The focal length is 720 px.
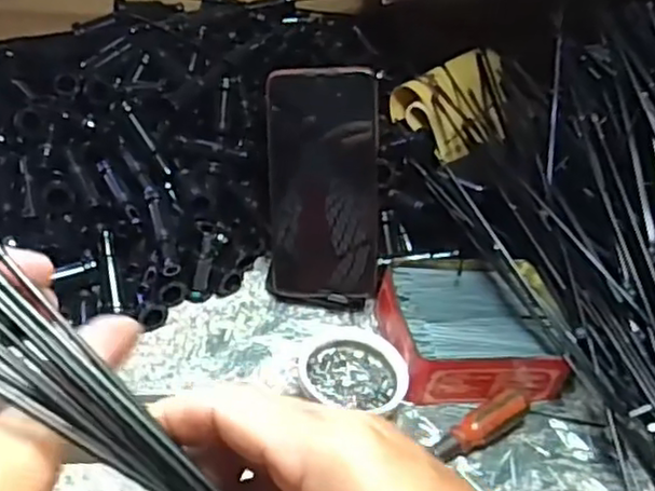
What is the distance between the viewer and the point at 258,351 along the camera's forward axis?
0.53 m

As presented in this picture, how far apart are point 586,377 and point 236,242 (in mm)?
275

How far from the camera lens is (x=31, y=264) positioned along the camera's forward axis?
0.25 m

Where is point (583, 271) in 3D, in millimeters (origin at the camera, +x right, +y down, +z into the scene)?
(184, 19, 544)

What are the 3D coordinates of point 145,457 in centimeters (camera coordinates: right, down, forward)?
(-5.4, 6.3, 20.7)

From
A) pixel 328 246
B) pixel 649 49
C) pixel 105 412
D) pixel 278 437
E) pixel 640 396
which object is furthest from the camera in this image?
pixel 328 246

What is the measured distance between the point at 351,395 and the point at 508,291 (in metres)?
0.15

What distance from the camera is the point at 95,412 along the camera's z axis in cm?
20.8

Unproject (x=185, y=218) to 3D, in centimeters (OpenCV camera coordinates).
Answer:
(-11.1, -2.1, 55.1)

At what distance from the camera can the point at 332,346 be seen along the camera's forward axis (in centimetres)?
52.0

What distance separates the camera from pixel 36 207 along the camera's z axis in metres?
0.52

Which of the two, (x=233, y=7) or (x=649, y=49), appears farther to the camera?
(x=233, y=7)

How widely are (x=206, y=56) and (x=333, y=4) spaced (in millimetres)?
183

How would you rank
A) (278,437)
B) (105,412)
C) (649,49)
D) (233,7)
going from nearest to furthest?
(278,437) < (105,412) < (649,49) < (233,7)

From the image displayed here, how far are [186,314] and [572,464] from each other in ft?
0.95

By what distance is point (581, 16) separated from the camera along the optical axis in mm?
608

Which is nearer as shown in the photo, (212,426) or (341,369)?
(212,426)

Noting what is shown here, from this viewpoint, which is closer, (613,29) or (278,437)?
(278,437)

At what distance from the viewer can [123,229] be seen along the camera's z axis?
1.764 ft

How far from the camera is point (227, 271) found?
0.55 m

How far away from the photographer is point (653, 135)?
0.53 metres

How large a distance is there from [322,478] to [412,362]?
1.072 ft
